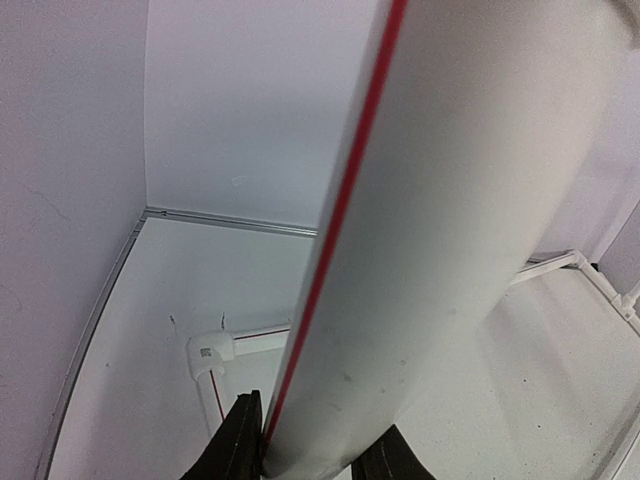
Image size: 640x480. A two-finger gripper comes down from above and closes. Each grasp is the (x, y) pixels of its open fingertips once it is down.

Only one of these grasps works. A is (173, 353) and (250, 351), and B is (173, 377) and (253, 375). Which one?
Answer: A

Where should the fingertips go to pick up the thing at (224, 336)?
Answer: [[199, 323], [219, 390]]

